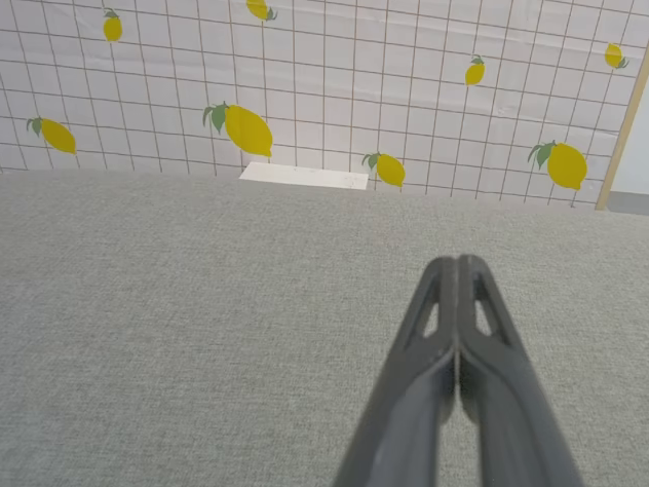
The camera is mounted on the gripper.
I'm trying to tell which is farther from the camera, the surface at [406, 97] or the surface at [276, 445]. surface at [406, 97]
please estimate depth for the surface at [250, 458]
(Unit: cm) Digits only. 21.4
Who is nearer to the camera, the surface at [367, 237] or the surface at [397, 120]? surface at [367, 237]
